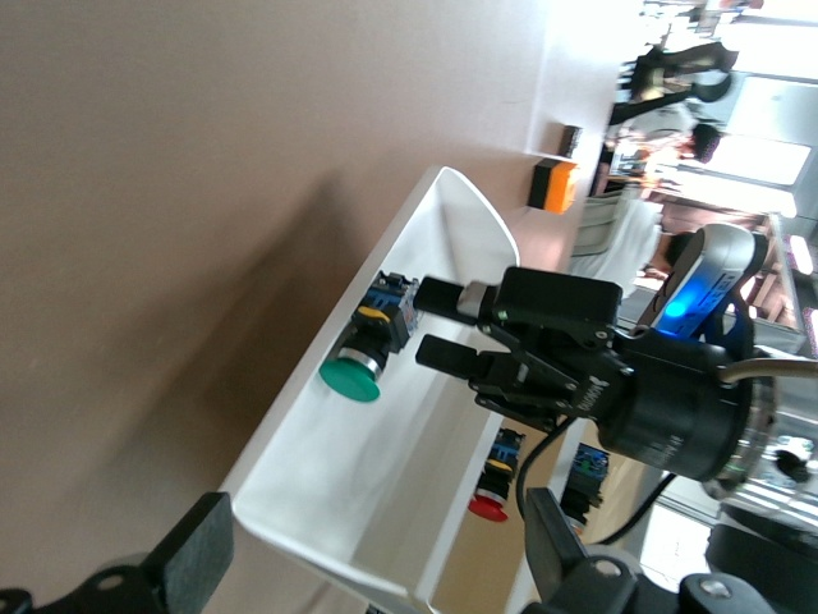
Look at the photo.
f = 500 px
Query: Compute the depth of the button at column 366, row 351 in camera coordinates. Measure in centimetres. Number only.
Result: 29.2
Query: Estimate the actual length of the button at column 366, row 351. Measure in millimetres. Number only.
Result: 84
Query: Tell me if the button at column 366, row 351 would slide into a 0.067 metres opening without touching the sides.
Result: Yes.
